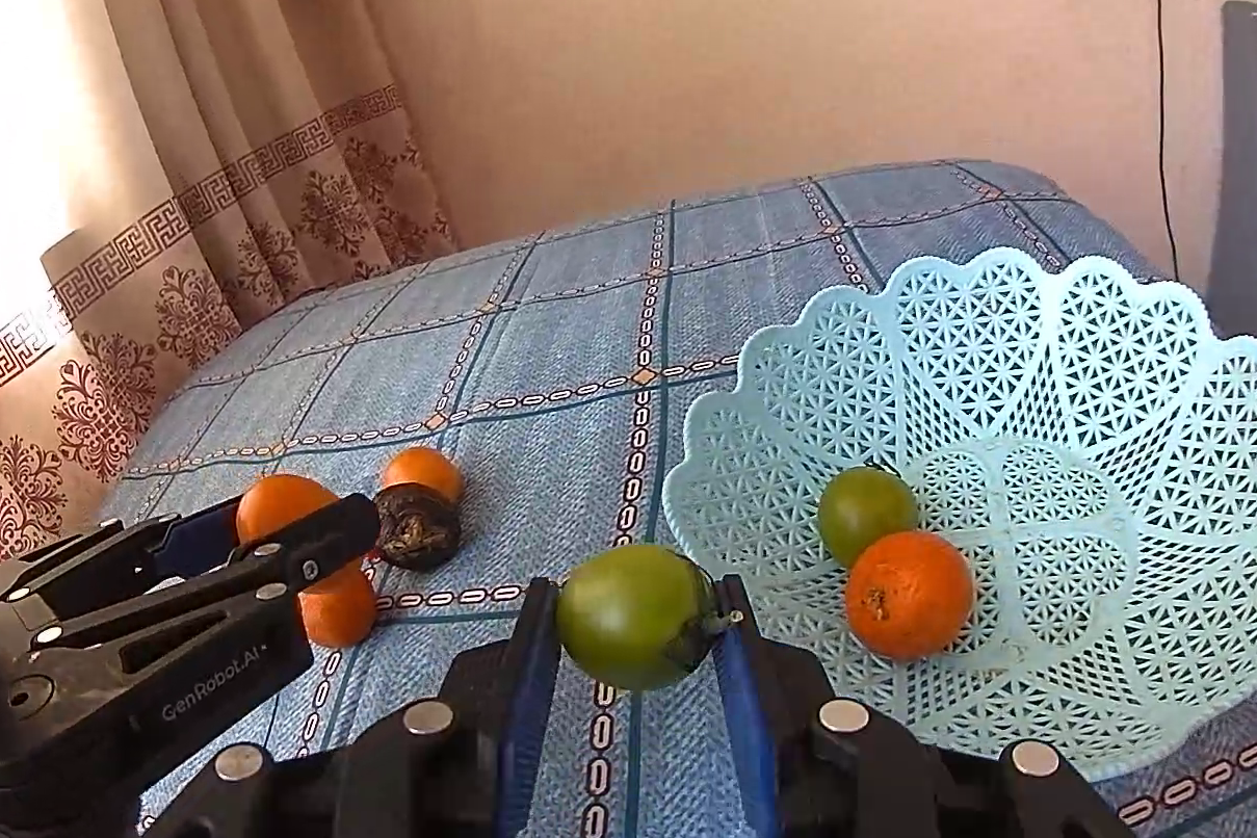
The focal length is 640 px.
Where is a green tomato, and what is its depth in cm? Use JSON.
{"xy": [632, 616], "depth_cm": 10.6}
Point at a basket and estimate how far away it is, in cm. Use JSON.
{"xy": [1162, 392], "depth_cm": 18.1}
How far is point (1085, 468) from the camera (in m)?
0.20
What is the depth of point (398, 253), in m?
1.17
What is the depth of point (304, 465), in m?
0.37
